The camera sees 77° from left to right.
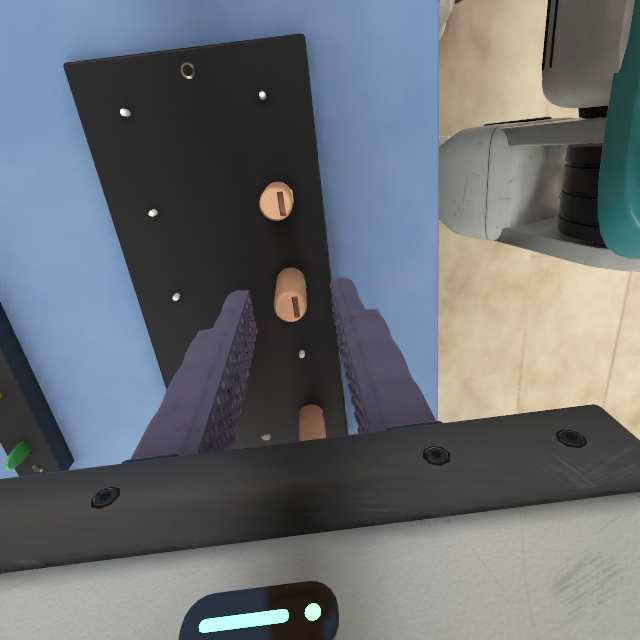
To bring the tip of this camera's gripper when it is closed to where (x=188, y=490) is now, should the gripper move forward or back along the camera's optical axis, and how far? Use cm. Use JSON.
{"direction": "back", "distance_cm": 13.8}

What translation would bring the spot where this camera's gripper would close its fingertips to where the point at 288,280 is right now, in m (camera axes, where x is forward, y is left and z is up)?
(0.012, 0.003, 0.014)

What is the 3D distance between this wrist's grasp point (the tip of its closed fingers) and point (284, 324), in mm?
52

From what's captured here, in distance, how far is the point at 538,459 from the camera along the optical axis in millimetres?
68

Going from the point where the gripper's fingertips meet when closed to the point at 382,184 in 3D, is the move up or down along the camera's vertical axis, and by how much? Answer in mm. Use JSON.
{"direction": "up", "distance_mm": 72}

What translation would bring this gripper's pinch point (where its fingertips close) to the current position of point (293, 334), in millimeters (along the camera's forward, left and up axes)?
(53, 3, -17)

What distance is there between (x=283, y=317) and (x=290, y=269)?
0.043 meters

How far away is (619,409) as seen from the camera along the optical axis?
4.586 ft

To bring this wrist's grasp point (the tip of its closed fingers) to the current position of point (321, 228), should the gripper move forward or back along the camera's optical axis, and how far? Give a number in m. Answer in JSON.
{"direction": "forward", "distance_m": 0.027}

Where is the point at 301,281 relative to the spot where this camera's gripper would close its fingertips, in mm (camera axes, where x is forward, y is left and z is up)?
(18, -4, 15)

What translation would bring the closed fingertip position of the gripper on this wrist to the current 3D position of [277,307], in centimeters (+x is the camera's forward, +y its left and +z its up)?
(-0.3, 0.8, -0.1)

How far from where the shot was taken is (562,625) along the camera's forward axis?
0.147 feet

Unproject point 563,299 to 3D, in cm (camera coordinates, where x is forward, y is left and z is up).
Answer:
(121.6, -73.6, 6.2)

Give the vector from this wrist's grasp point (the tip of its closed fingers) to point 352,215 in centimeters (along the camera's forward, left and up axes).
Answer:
(3.3, -3.3, 5.6)

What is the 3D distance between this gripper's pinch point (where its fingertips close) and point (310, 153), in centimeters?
8.5

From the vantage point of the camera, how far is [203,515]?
2.55 inches

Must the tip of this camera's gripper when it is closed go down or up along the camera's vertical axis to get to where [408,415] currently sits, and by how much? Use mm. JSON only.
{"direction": "down", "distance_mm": 30}

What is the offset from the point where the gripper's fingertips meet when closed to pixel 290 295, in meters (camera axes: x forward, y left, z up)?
(-0.005, 0.001, 0.005)

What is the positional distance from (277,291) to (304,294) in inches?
0.57
